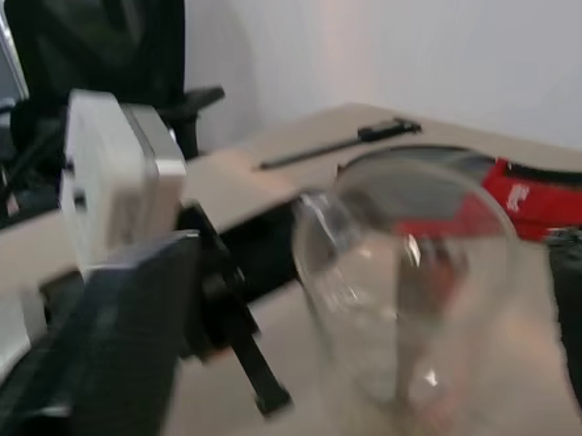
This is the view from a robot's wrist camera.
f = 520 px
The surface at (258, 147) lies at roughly 0.761 meters from the camera.
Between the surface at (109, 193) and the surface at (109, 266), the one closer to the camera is the surface at (109, 266).
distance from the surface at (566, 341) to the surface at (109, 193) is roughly 0.118 meters
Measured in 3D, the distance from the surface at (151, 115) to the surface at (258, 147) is 0.594 meters.
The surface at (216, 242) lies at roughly 0.200 meters from the camera.
